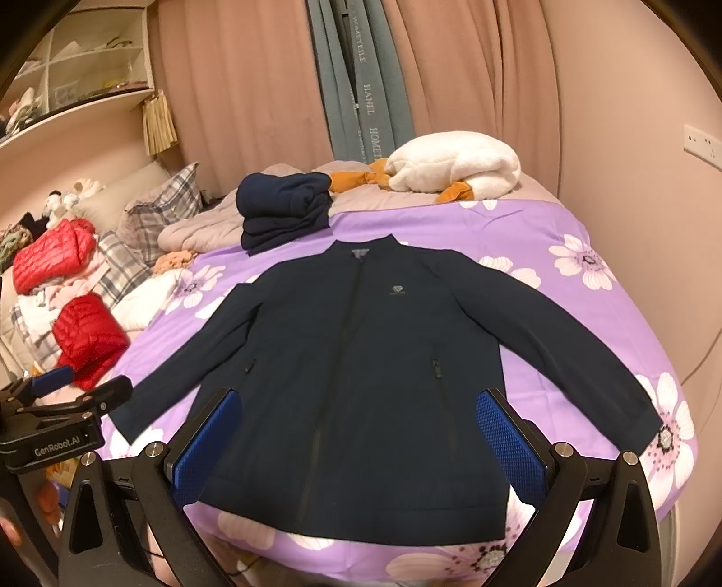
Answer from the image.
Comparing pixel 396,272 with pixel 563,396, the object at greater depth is pixel 396,272.
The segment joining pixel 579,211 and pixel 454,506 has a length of 146 centimeters.
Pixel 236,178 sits 148 centimeters from the camera.
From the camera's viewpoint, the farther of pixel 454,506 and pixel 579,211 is pixel 579,211.
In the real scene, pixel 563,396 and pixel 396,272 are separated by 41 centimeters, point to point.
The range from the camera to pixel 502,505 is 22 centimeters.
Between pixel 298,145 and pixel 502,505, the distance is 166 centimeters.
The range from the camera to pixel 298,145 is 133 centimeters.
